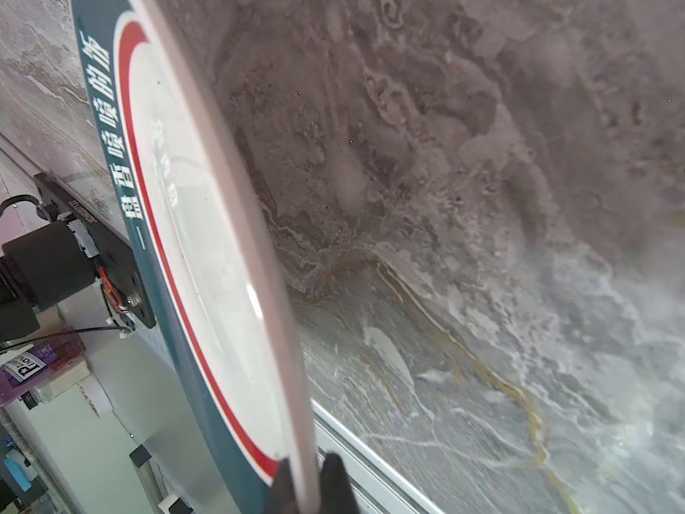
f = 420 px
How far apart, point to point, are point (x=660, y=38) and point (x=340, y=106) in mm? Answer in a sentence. I get 80 millimeters.
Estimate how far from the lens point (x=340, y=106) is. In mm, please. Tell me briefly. Roughly 135 millimeters from the viewpoint.
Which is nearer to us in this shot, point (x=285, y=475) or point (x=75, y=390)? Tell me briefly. point (x=285, y=475)
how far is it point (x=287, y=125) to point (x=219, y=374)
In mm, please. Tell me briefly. Around 91 millimeters.
